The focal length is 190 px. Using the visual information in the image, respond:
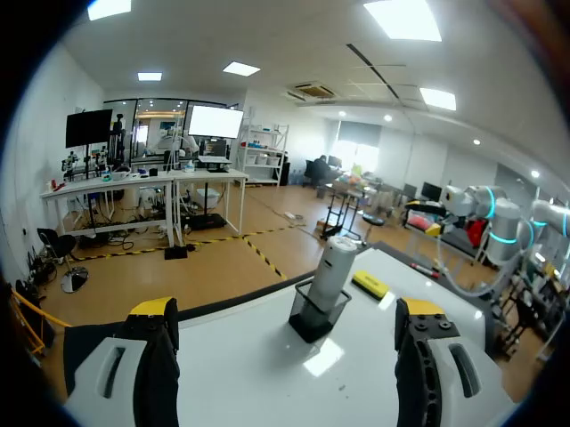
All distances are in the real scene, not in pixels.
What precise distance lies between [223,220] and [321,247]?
4.367 ft

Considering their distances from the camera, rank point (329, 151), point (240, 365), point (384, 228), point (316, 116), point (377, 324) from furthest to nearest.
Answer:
point (329, 151) > point (316, 116) > point (384, 228) > point (377, 324) > point (240, 365)

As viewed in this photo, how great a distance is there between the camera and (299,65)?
2354 mm

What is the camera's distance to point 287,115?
4.717m

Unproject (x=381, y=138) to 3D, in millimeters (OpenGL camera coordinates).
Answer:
(2489, 2215, -4316)

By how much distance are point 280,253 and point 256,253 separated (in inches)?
11.16

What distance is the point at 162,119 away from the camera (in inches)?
154.45

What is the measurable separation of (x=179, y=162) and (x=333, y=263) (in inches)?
112.88

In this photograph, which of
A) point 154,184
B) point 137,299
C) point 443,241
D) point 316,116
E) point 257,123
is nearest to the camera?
point 137,299

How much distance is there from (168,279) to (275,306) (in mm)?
1357

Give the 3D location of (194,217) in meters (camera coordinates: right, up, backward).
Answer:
(-1.253, 0.035, -2.275)

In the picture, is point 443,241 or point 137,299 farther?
point 443,241

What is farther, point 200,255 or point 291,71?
point 291,71

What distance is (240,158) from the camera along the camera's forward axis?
447.6cm

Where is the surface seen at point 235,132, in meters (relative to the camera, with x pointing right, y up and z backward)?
(-0.641, 1.041, -2.015)

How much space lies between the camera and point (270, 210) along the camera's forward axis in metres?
3.285

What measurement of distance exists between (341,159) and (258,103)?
2.866 metres

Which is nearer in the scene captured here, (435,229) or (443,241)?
(435,229)

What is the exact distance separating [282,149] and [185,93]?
11.166ft

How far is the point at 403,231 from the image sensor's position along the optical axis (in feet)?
11.777

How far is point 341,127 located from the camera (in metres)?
5.079

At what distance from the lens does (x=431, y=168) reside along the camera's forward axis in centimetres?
352.7

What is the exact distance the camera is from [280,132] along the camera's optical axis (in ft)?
15.948
